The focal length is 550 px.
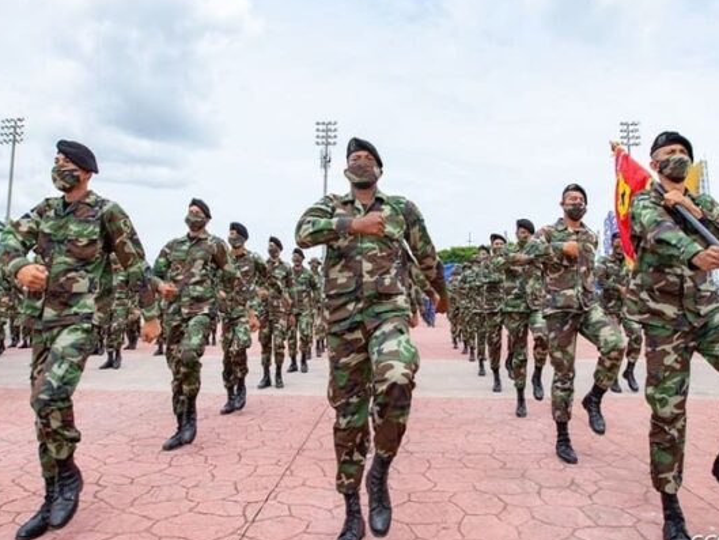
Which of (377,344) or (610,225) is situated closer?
(377,344)

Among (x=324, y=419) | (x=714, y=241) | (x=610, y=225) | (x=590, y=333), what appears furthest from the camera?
(x=610, y=225)

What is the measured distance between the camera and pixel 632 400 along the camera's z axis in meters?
6.92

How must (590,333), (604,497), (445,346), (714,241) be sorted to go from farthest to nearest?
(445,346) → (590,333) → (604,497) → (714,241)

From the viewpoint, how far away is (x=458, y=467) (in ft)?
14.1

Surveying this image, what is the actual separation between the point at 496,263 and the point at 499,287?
43cm

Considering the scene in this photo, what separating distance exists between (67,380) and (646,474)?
13.3 ft

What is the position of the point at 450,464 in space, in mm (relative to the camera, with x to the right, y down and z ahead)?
(733, 1561, 4382)

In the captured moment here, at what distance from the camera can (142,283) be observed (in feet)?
13.0

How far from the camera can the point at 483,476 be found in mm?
4058

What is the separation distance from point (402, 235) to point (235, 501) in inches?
80.4

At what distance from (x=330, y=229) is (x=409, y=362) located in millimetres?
889

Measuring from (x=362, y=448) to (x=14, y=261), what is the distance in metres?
2.42

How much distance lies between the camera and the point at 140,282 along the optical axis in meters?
3.95

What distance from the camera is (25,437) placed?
17.8 ft

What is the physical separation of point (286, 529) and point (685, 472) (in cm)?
307

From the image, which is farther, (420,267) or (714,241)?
(420,267)

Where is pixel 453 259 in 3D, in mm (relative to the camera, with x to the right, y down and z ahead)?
(10268, -1169, 59821)

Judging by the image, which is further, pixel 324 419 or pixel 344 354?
pixel 324 419

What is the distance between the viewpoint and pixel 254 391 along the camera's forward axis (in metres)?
8.17

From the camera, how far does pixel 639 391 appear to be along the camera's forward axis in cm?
770

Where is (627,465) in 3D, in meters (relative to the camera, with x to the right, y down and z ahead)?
(2.14, 1.56, 4.28)

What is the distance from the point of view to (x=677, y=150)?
3.29m
